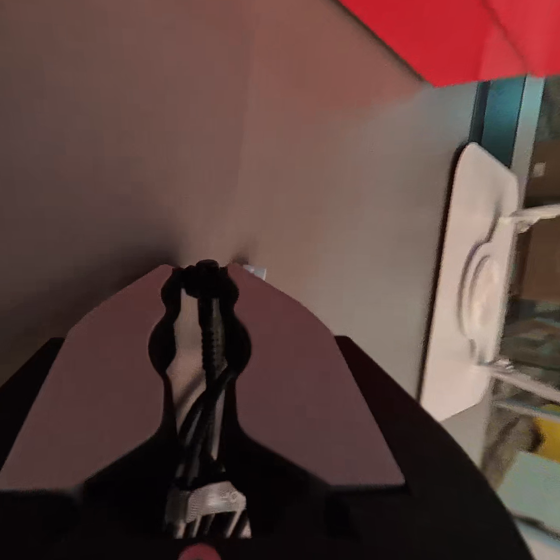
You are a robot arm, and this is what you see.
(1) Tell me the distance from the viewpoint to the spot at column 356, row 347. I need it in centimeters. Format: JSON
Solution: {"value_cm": 9.8}
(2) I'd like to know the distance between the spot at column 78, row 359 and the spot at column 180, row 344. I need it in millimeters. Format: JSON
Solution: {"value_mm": 67}
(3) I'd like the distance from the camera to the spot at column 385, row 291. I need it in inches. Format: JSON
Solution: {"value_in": 10.7}
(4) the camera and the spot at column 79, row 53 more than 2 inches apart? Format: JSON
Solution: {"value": true}
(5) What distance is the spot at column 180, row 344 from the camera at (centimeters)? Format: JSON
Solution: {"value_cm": 14.8}
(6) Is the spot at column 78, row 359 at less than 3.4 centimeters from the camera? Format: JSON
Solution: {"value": false}
